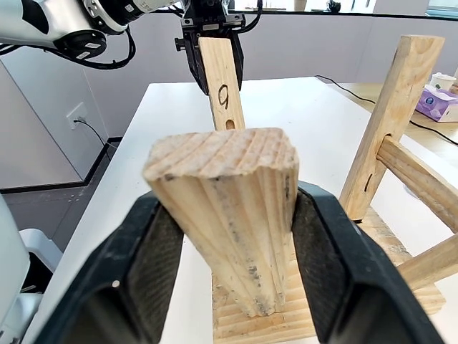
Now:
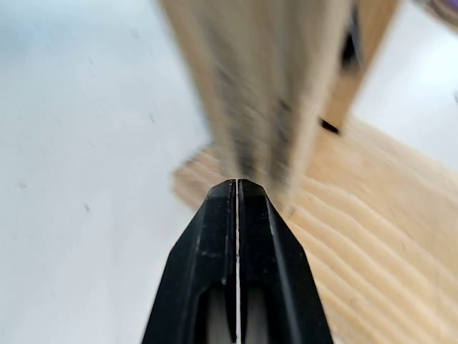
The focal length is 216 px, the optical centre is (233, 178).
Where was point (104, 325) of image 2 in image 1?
[191, 297]
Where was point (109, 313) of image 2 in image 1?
[193, 292]
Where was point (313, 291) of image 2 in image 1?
on the gripper
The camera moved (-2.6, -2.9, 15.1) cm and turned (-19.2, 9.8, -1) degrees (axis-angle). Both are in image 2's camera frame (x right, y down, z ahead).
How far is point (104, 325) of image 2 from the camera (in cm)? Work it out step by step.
Match in image 1: (191, 297)
Lens distortion: small
Without the rotation = (191, 297) rotated by (19.2, -9.8, 1) degrees = (157, 217)
Disparity in y = 217 - 325 = -108 px
Pixels from centre = 217 - 178 = 39 px
Depth = (focal length · move down - pixels from centre · move ahead) / disparity = (216 · (-2.9) - 39 · 15.1) / (-108) = (-626.4 - 588.9) / (-108) = -1215.3 / (-108) = 11.3 cm
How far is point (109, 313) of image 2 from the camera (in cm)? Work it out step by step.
Match in image 1: (193, 292)
Lens distortion: small
Without the rotation = (193, 292) rotated by (19.2, -9.8, 1) degrees = (158, 213)
Disparity in y = 213 - 313 = -100 px
Pixels from centre = 213 - 178 = 35 px
Depth = (focal length · move down - pixels from centre · move ahead) / disparity = (216 · (-2.9) - 35 · 15.1) / (-100) = (-626.4 - 528.5) / (-100) = -1154.9 / (-100) = 11.5 cm
